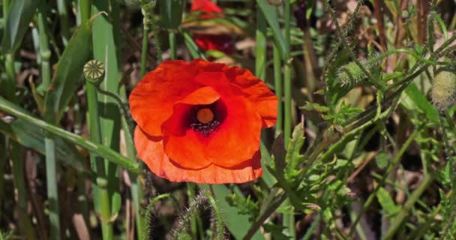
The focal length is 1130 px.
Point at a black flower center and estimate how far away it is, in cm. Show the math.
Location: (206, 118)
Edge pixels: (190, 126), (222, 111)
Size in pixels = √((222 − 190)² + (126 − 111)²) = 35 px
Physical size ≈ 1.8 cm
Distance from the camera = focal length × physical size ÷ size in pixels = 1130 × 1.8 ÷ 35 = 58.1 cm
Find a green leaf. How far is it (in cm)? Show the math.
Location: (67, 73)
Edge pixels: (49, 121), (91, 20)
Size in pixels = √((91 − 49)² + (121 − 20)²) = 109 px
Physical size ≈ 5.8 cm
Distance from the camera = focal length × physical size ÷ size in pixels = 1130 × 5.8 ÷ 109 = 60.1 cm
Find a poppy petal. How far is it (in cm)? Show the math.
Location: (187, 175)
Edge pixels: (137, 151), (257, 178)
Size in pixels = √((257 − 137)² + (178 − 151)²) = 123 px
Physical size ≈ 6.0 cm
Distance from the camera = focal length × physical size ÷ size in pixels = 1130 × 6.0 ÷ 123 = 55.1 cm
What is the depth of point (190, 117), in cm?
59.6
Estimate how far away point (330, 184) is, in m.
0.597
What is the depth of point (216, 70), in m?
0.537
